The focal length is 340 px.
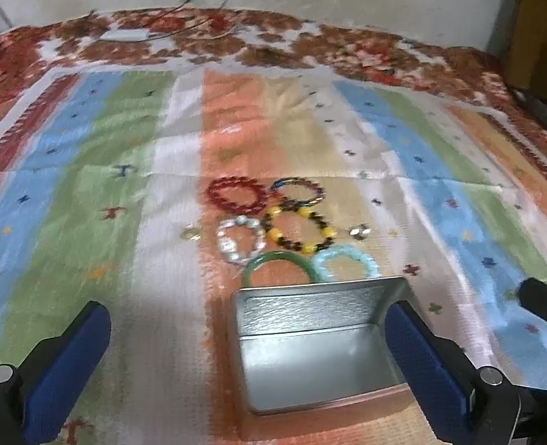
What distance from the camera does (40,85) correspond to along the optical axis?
1.871 feet

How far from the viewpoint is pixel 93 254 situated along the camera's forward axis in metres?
0.299

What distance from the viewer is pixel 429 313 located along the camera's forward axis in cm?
30.8

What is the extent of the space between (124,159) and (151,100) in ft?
0.653

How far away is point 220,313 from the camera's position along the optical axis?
28.3 cm

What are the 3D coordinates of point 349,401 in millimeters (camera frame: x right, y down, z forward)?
(47, 106, 177)

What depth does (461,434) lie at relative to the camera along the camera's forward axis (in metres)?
0.057

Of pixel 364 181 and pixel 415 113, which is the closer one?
pixel 364 181

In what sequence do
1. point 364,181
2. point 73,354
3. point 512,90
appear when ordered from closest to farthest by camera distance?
point 73,354, point 364,181, point 512,90

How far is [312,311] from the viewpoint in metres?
0.257

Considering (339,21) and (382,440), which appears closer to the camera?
(382,440)

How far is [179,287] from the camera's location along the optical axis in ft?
0.956

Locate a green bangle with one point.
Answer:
(278, 269)

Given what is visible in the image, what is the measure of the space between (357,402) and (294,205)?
26.3 cm

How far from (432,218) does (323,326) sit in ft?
0.841

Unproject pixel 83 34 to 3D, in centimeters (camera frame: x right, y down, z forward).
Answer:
(-55.8, -56.1, 77.2)

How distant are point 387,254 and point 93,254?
1.042 feet

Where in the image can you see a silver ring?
(361, 232)

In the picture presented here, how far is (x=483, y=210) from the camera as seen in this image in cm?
47.6
